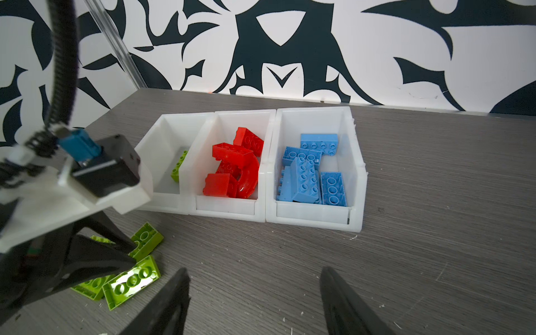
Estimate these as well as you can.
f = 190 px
**After a quarter turn clockwise of the image, which of the lime green lego at (x=132, y=282) or the red legos at (x=234, y=165) lies closer to the right edge?**
the red legos

**During a right-to-left gripper sweep in the camera's view, is the blue legos at (x=310, y=171) reached after or before the gripper's present spot?**
before

**If the lime green lego at (x=132, y=282) and the blue legos at (x=310, y=171) were packed into a tray keeping their left-to-right order from the photo, which end would the blue legos at (x=310, y=171) go in, left or right?**
right

